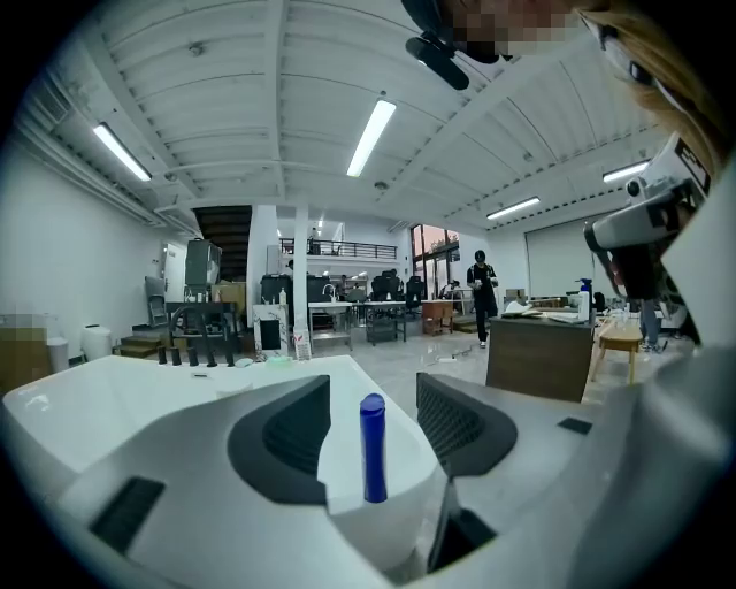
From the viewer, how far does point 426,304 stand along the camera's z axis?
3.756 metres

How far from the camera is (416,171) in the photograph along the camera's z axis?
2.236 m

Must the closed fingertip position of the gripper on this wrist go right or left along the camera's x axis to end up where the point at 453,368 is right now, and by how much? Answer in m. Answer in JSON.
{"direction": "right", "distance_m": 0.986}

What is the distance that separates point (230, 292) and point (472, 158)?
4280 mm

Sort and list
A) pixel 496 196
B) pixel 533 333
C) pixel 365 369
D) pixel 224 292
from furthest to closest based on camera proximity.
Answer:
pixel 496 196
pixel 224 292
pixel 365 369
pixel 533 333

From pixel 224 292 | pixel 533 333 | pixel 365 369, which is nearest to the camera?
pixel 533 333

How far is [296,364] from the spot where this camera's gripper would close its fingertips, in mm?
785

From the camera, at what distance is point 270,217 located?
3.738 meters

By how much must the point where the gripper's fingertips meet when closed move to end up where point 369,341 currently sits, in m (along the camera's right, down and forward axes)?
(-0.050, 0.889, 3.224)

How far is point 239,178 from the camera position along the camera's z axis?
7.080 feet

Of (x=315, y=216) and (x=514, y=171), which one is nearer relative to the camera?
(x=514, y=171)

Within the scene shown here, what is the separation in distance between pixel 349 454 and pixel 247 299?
123.22 inches

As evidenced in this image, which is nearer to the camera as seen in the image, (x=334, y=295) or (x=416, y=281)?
(x=334, y=295)

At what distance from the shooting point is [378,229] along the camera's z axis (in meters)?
5.393

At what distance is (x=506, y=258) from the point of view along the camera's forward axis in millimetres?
4309

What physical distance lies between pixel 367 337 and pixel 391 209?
2.727m

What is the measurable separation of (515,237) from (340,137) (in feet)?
16.538

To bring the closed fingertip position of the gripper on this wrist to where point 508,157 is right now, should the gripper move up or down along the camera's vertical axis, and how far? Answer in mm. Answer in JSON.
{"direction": "up", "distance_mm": 2084}

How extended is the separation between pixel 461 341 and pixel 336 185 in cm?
368.4

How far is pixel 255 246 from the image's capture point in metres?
2.837

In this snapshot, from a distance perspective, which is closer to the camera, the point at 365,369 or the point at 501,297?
the point at 365,369

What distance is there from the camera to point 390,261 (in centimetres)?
542.7

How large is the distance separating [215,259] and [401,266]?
4.896m

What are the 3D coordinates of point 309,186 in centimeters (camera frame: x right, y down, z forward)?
(-111.0, -190.6, 275.0)

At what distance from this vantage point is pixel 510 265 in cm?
423.7

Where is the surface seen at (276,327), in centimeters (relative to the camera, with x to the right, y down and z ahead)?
(-132.7, 47.9, 223.0)

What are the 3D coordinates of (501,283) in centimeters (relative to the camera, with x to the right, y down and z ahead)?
(385.9, -28.0, 447.7)
